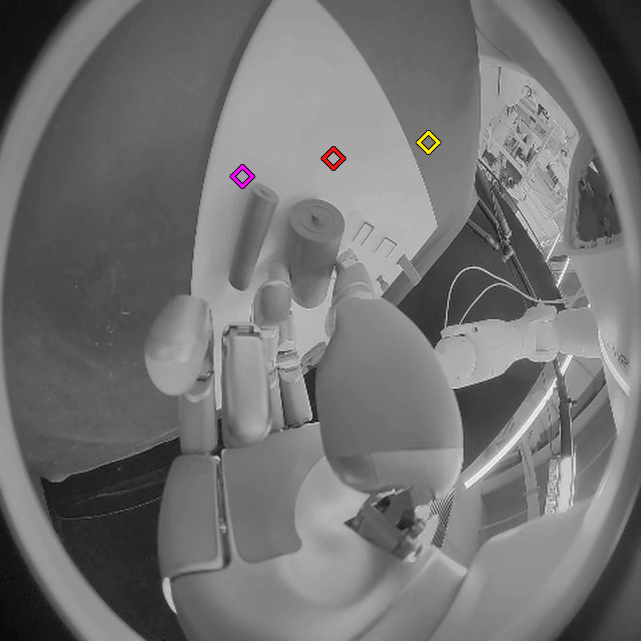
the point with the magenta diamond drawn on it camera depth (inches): 2.8
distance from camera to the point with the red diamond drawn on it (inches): 3.7
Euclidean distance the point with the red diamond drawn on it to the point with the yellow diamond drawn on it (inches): 4.7
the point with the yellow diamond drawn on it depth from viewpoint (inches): 4.8
